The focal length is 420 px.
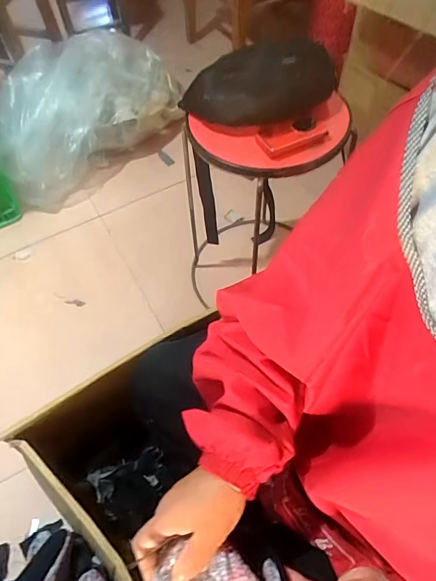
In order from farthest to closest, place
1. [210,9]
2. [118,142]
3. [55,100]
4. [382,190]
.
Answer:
[210,9], [118,142], [55,100], [382,190]

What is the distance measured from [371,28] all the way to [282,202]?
0.553 metres

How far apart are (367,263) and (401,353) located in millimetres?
73

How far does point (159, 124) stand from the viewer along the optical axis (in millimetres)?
1451

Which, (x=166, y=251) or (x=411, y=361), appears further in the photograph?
(x=166, y=251)

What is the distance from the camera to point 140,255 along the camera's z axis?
1314 mm

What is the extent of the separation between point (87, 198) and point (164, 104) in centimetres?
44.1

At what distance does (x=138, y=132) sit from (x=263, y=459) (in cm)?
126.3

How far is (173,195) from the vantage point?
4.470 feet

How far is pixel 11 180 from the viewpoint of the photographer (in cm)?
123.6

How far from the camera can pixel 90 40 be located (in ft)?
4.647

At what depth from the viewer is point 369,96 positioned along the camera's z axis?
1257mm

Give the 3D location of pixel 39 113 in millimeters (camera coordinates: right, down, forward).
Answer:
(-507, -501, 1202)

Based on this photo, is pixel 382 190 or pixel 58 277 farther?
pixel 58 277

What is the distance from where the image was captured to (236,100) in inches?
28.42

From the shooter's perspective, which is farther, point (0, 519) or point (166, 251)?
point (166, 251)

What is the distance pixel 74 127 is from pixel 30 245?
1.300ft

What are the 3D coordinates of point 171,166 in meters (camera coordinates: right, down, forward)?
(-0.154, -0.412, 1.410)

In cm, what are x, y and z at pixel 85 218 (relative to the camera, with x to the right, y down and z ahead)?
(-40.9, -22.3, 130.9)

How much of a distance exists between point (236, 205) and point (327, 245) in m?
0.925

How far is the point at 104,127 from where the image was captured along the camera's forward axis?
1296 millimetres

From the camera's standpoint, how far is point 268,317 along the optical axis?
0.406 metres

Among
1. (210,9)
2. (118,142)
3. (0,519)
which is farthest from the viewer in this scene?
(210,9)
